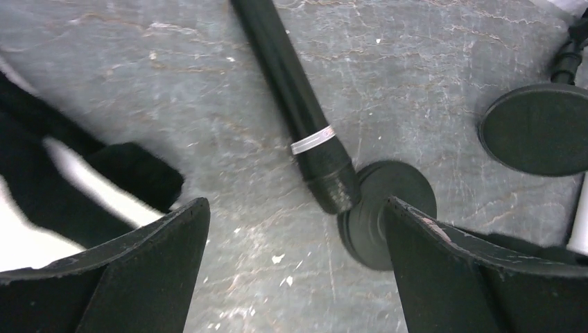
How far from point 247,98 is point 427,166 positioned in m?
0.21

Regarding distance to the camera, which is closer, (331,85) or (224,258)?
(224,258)

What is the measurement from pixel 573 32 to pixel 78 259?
1.849 ft

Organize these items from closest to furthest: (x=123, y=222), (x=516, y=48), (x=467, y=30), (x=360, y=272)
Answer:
1. (x=123, y=222)
2. (x=360, y=272)
3. (x=467, y=30)
4. (x=516, y=48)

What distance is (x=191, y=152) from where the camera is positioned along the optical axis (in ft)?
0.80

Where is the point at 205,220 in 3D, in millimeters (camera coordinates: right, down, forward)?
(-45, 26, 145)

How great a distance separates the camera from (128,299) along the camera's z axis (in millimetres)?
79

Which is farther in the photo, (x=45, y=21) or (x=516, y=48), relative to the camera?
(x=516, y=48)

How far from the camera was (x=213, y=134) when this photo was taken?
0.814 feet

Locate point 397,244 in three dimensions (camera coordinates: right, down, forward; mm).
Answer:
(42, 32, 126)

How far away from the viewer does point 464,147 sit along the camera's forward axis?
0.34 m

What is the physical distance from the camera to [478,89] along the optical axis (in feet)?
1.14

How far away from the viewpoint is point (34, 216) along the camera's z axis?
173 mm

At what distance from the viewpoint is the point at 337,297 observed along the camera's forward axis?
11.63 inches

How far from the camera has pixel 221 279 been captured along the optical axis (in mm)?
255

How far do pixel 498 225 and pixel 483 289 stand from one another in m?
0.37

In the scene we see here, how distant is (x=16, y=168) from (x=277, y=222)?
18.1 centimetres

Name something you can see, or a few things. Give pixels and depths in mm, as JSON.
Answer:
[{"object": "black microphone", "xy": [291, 104], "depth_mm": 240}]
